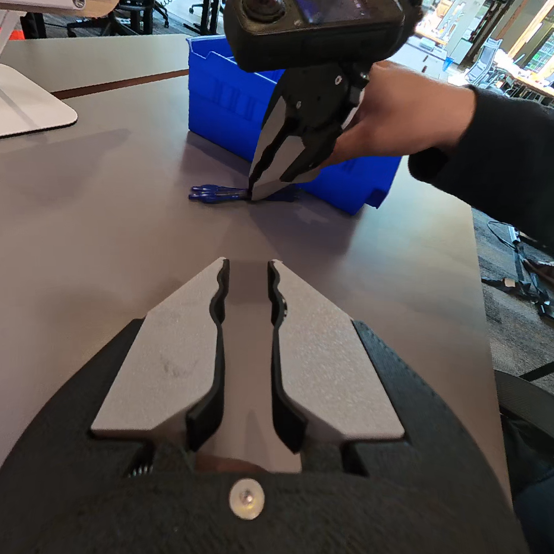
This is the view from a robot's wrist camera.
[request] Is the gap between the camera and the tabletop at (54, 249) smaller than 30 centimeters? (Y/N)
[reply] Y
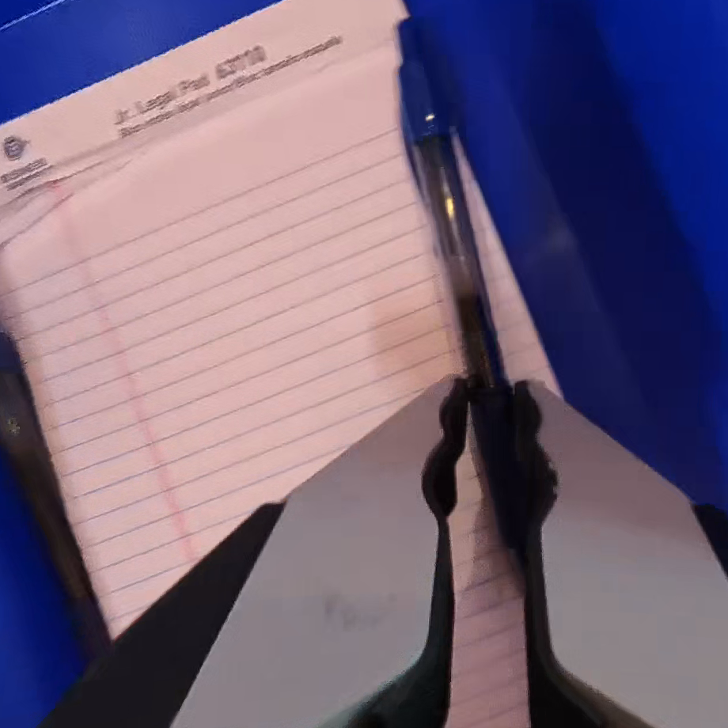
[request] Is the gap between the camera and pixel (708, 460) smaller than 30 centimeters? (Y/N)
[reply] Y
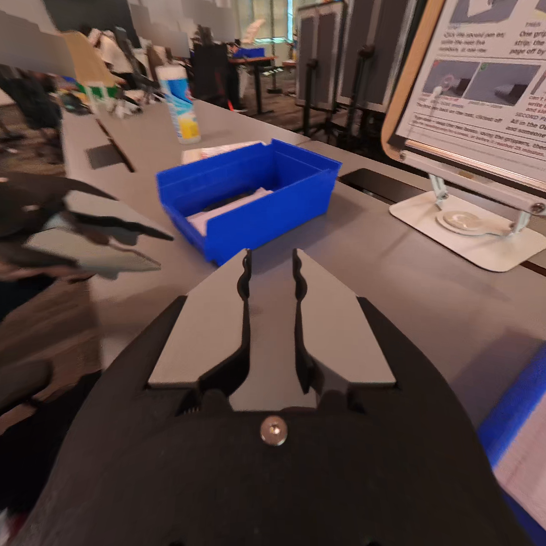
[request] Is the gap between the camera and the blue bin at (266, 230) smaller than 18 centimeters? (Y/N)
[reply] N
